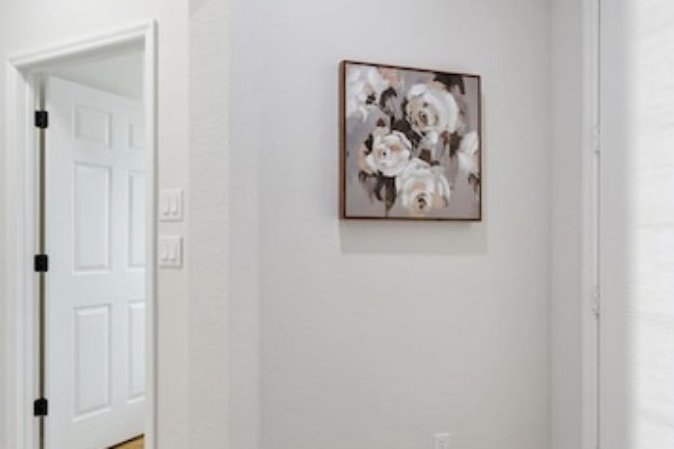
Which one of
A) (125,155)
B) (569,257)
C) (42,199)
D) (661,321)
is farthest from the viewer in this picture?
(125,155)

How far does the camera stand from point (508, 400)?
7.91 feet

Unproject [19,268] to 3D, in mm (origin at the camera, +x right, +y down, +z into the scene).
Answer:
(-1515, 213, 2737)

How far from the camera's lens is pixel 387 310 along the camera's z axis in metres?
2.25

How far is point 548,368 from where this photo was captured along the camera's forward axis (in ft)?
8.12

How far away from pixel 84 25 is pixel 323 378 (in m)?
1.87

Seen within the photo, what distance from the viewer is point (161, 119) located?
7.62 ft

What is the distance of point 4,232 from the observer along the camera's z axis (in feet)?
9.29

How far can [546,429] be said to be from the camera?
2.46 meters

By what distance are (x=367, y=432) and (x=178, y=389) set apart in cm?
75

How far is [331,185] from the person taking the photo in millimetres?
2171

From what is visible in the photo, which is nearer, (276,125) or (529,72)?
(276,125)

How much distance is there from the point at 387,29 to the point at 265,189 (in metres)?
0.79

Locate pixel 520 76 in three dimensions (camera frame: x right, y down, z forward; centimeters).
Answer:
(75, -61, 246)

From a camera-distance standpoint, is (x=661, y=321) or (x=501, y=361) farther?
(x=501, y=361)

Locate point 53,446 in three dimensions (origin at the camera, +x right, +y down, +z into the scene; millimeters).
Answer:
(-1394, 1091, 2802)

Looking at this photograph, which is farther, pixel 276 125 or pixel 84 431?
pixel 84 431

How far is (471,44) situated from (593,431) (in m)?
1.58

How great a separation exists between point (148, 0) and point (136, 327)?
181cm

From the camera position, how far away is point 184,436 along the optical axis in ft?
7.27

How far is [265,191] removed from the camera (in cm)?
208

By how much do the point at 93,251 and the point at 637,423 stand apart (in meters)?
2.62

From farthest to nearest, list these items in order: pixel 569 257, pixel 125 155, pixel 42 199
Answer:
1. pixel 125 155
2. pixel 42 199
3. pixel 569 257
